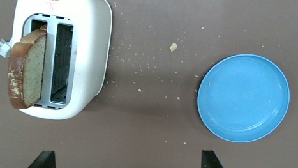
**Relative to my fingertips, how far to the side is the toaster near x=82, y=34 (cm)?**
About 8.6cm left.

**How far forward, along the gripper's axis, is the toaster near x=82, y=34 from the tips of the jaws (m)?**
The toaster near x=82, y=34 is 0.226m ahead.

